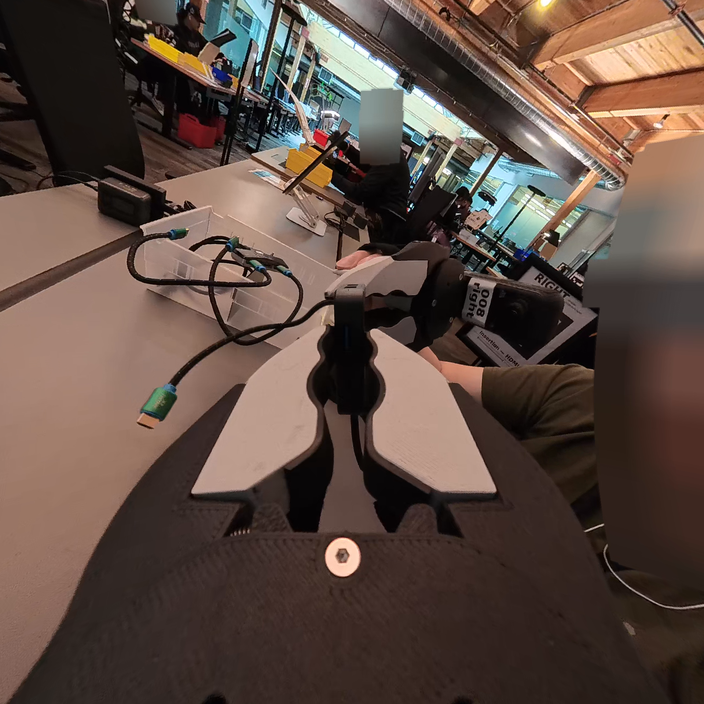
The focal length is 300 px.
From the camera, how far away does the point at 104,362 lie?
34.7cm

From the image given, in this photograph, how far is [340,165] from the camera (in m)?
2.326

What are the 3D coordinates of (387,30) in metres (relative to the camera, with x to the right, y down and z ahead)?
(0.548, -5.020, 4.619)

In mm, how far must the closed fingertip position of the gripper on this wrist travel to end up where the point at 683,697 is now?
410

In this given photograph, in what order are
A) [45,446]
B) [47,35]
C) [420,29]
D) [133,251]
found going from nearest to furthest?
1. [45,446]
2. [133,251]
3. [47,35]
4. [420,29]

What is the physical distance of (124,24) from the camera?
118.04 inches

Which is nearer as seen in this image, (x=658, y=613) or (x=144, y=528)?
(x=144, y=528)

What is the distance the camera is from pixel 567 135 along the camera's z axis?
4.969 m

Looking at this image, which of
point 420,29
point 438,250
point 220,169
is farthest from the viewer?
point 420,29

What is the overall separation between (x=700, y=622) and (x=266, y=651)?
429mm

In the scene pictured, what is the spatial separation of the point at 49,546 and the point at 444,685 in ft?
1.038

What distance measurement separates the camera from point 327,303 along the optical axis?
21.3 centimetres

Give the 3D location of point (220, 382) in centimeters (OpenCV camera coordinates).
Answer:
(-18.0, 4.3, 40.6)

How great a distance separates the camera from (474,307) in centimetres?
26.7

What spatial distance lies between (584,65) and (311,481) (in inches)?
286.44

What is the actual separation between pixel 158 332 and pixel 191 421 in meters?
0.157

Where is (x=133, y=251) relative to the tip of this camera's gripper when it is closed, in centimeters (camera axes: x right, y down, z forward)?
(-28.8, -12.3, 24.6)

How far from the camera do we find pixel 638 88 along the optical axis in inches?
164.76

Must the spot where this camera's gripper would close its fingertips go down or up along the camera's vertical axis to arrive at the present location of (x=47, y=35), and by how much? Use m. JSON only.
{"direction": "up", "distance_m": 0.665}

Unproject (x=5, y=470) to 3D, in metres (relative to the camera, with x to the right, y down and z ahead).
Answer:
(-0.281, 0.096, 0.239)

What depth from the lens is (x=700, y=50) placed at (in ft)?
10.636

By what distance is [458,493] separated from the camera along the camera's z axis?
6.4 centimetres

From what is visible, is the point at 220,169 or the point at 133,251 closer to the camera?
the point at 133,251

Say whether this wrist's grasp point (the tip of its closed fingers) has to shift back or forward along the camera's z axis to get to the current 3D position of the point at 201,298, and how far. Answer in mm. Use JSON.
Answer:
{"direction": "forward", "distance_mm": 331}

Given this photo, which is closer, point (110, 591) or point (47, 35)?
point (110, 591)

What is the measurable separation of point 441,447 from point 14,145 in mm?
3057

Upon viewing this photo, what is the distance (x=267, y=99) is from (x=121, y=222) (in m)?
5.912
